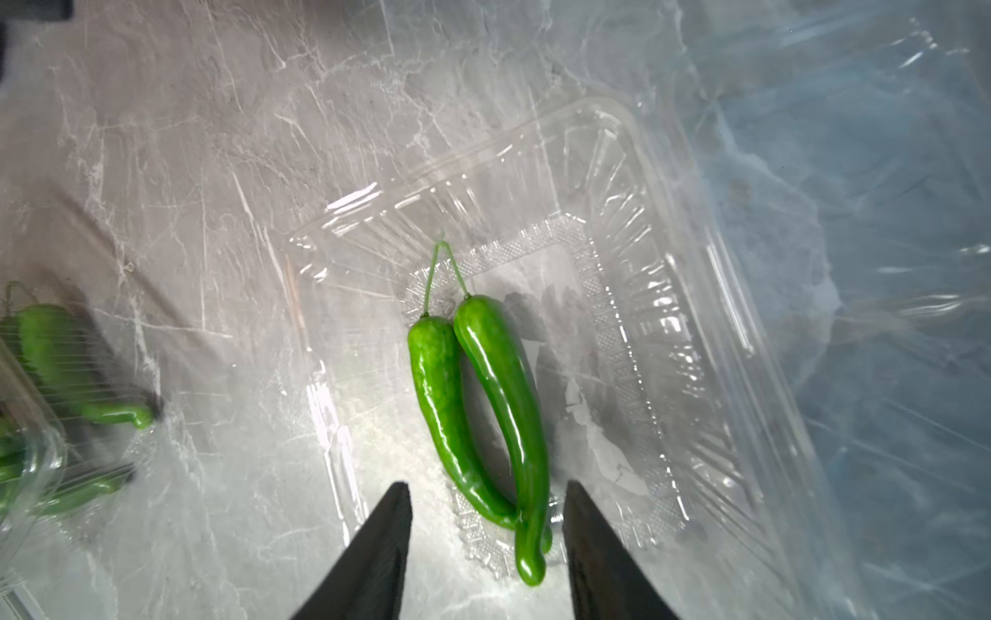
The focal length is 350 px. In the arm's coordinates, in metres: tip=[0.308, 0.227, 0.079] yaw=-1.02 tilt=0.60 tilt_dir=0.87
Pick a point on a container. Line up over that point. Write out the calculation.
Container: at (579, 233)
Where the gripper would land: (513, 445)
Error right in the image ≈ 0.030 m
Error up in the image ≈ 0.087 m
Image right, in the arm's axes = (cos(yaw), sin(yaw)) = (cos(-1.02), sin(-1.02)) = (0.523, -0.852)
Image up, in the arm's axes = (-sin(yaw), cos(yaw)) = (0.852, 0.523)
Move = error right × image right + error up × image up = 0.030 × (0.523, -0.852) + 0.087 × (0.852, 0.523) = (0.090, 0.020) m
Target = tip + move = (0.308, 0.227) + (0.090, 0.020) = (0.398, 0.247) m
Length of the move = √(0.090² + 0.020²) = 0.092 m
Lined up before the move (within 0.02 m)? 0.092 ≥ 0.02, so no
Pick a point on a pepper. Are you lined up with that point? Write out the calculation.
Pepper: at (483, 332)
Where the gripper would land: (513, 445)
Error right in the image ≈ -0.012 m
Error up in the image ≈ 0.044 m
Image right, in the arm's axes = (cos(yaw), sin(yaw)) = (cos(-1.02), sin(-1.02)) = (0.523, -0.852)
Image up, in the arm's axes = (-sin(yaw), cos(yaw)) = (0.852, 0.523)
Move = error right × image right + error up × image up = -0.012 × (0.523, -0.852) + 0.044 × (0.852, 0.523) = (0.031, 0.033) m
Target = tip + move = (0.308, 0.227) + (0.031, 0.033) = (0.339, 0.260) m
Length of the move = √(0.031² + 0.033²) = 0.045 m
Lined up (within 0.02 m)? 0.045 ≥ 0.02, so no
